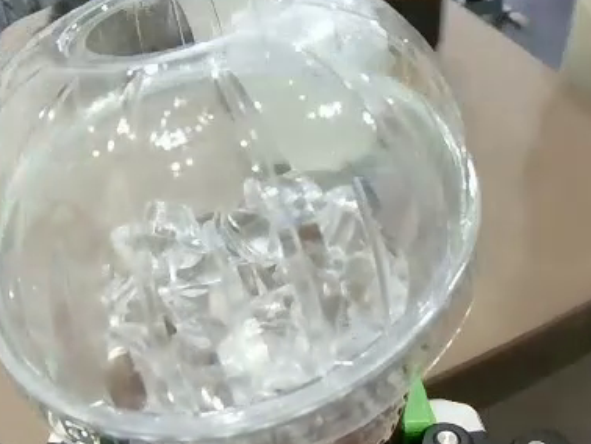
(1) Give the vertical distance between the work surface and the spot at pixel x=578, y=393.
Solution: 0 millimetres.
